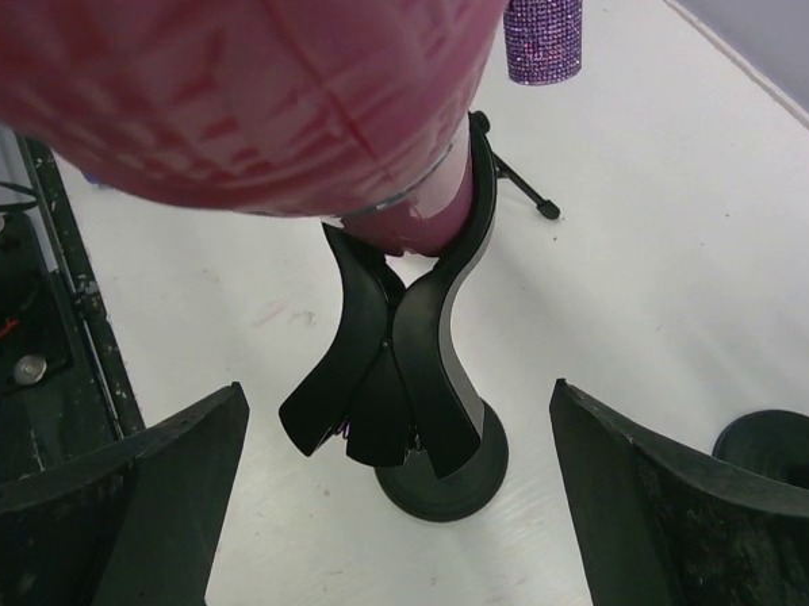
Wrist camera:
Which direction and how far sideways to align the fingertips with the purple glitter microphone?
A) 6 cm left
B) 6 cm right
B)
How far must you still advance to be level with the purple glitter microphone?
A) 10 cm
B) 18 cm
B)
